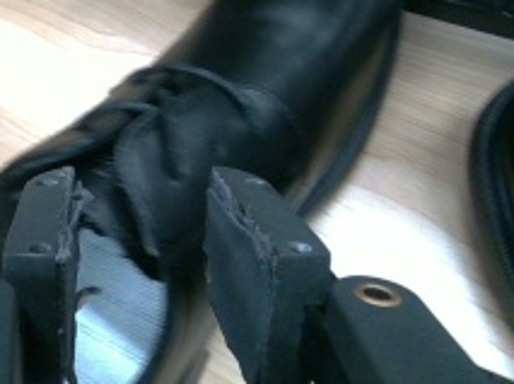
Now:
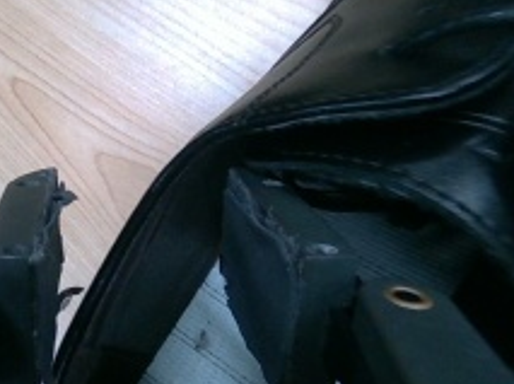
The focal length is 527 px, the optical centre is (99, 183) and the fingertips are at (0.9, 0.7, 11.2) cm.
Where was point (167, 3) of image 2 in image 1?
[34, 108]
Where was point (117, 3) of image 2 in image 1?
out of view
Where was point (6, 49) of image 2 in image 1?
out of view
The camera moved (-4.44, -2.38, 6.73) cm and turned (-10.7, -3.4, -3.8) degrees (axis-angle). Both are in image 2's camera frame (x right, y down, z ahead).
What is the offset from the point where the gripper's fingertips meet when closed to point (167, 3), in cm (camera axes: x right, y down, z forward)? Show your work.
In image 1: (34, 108)
Lens distortion: small
With the camera's turn undone = (34, 108) rotated by (10.7, 3.4, 3.8) degrees = (72, 1)
Parallax in x = 72 - 167 = -95 px
Pixels from centre = 72 - 99 = -27 px
Depth = (focal length * move right - pixels from centre * move ahead) / parallax = (527 * (-4.44) - (-27) * 6.73) / (-95) = (-2339.88 - (-181.71)) / (-95) = -2158.17 / (-95) = 22.7 cm
Right of the camera = (x - centre x) * depth / focal length = (167 - 99) * 22.7 / 527 = 2.9 cm
Down from the camera = (y - centre y) * depth / focal length = (3 - 183) * 22.7 / 527 = -7.8 cm
From the fingertips = (right, down, depth) - fingertips = (2.9, -7.8, 22.7) - (0.9, 0.7, 11.2) = (2.0, -8.5, 11.5) cm
Between the fingers? no
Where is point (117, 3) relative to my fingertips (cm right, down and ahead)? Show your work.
In image 1: out of view, so can't triangulate
Estimated depth ~ 23.1 cm
Right of the camera = (x - centre x) * depth / focal length = (117 - 99) * 23.1 / 527 = 0.8 cm
Down from the camera = (y - centre y) * depth / focal length = (3 - 183) * 23.1 / 527 = -7.9 cm
From the fingertips = (right, down, depth) - fingertips = (0.8, -7.9, 23.1) - (0.9, 0.7, 11.2) = (-0.1, -8.6, 11.9) cm
Between the fingers? no
